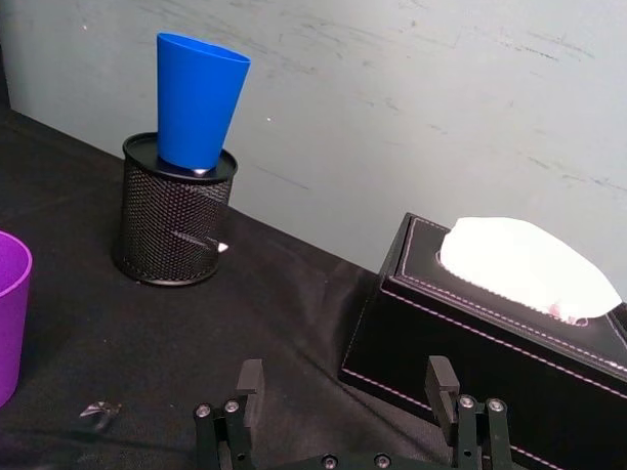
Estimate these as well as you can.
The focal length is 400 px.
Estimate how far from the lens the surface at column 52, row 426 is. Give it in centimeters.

20.2 cm.

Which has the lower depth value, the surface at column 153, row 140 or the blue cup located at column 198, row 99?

The blue cup located at column 198, row 99.

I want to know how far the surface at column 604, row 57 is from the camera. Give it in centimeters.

50.4 cm.

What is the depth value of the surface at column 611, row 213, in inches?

22.2 in.

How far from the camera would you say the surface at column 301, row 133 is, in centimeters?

68.2 cm.

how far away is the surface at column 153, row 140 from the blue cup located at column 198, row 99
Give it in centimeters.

7.7 cm.

